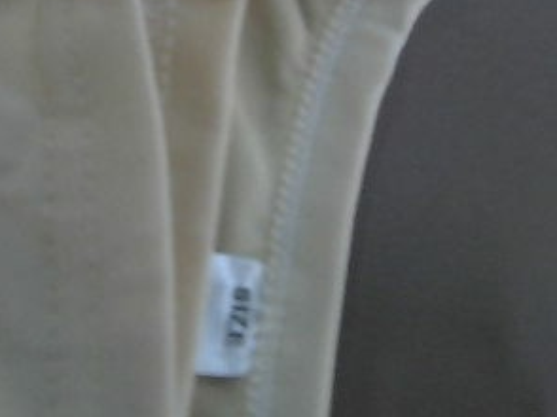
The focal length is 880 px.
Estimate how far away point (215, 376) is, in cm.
15.1
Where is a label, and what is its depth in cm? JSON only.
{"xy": [235, 277], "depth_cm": 15.3}
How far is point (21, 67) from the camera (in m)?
0.138
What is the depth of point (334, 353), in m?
0.165
